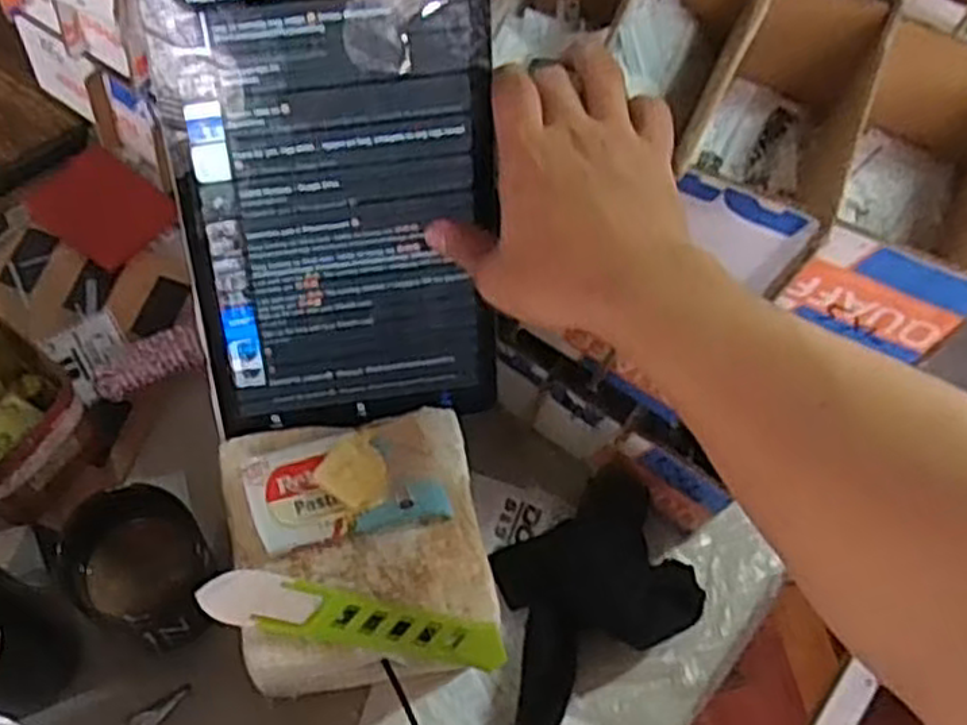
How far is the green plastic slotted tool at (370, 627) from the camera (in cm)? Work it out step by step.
Edge pixels: (197, 589), (507, 654)
Real span parallel to the image plane ≈ 16.4 cm
Span in pixels = √((507 − 197)² + (654 − 589)²) = 317 px
Focal length ≈ 920 px
Distance = focal length × real span ÷ span in pixels = 920 × 16.4 ÷ 317 = 47.6 cm
